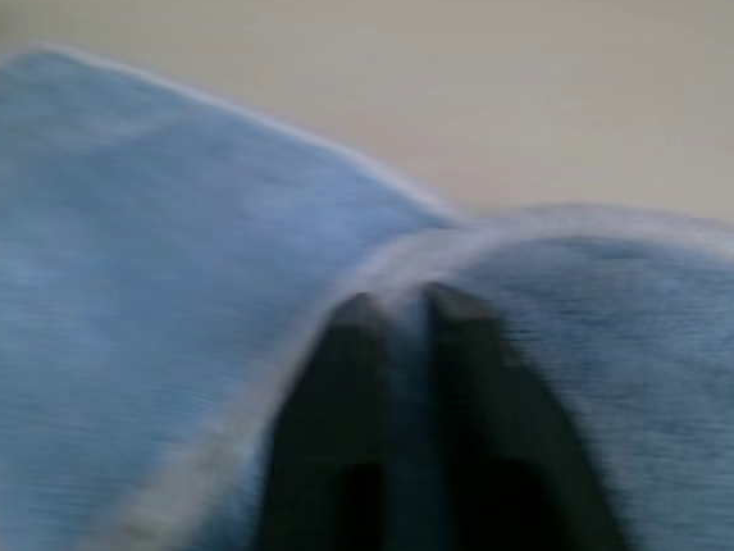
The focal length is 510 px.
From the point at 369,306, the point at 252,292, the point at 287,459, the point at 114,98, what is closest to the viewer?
the point at 287,459

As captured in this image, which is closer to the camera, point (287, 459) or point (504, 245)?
point (287, 459)

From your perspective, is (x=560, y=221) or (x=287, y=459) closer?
(x=287, y=459)

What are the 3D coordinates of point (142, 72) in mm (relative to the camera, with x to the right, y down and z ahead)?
(-86, -78, 191)

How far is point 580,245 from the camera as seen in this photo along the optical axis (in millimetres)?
98

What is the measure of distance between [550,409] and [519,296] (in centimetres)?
3.3

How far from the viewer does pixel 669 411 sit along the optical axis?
0.086 metres

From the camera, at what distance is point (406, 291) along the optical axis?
3.99 inches

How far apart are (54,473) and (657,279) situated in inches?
4.91

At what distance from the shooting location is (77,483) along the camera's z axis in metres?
0.099

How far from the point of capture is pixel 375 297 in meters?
0.092

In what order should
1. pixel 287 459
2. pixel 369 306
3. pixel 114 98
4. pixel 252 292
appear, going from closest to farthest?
1. pixel 287 459
2. pixel 369 306
3. pixel 252 292
4. pixel 114 98

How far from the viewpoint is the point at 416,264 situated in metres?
0.112

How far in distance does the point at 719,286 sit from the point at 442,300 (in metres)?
0.052

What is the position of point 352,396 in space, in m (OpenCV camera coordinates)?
(-0.002, 0.016, 0.068)

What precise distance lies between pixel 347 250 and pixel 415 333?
1.49 inches

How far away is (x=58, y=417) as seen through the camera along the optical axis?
0.351 feet

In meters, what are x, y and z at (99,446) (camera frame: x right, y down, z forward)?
(-0.056, 0.036, 0.103)

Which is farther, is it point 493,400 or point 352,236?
point 352,236

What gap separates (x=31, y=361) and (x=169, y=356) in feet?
0.111

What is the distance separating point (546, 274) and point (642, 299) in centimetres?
1.7

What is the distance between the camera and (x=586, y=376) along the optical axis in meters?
0.091

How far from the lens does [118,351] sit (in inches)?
4.49
